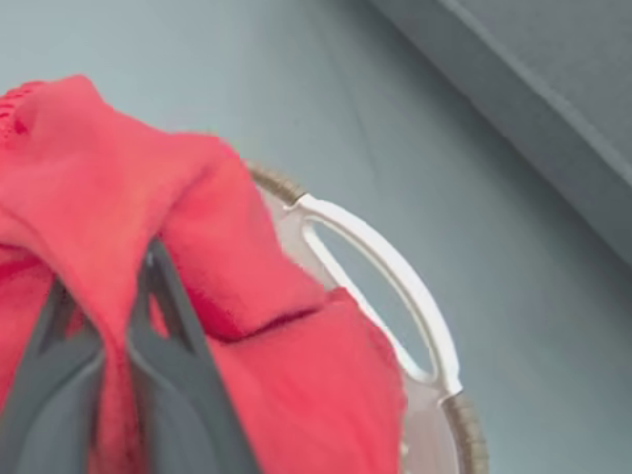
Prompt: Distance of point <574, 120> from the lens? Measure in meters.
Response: around 0.454 meters

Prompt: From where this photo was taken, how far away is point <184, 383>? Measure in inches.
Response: around 2.9 inches

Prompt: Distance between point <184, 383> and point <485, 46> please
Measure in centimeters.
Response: around 44.9 centimeters

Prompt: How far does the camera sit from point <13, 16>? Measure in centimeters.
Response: around 53.4 centimeters

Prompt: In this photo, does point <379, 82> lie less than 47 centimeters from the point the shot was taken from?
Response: no

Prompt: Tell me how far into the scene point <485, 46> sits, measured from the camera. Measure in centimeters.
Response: around 47.9 centimeters

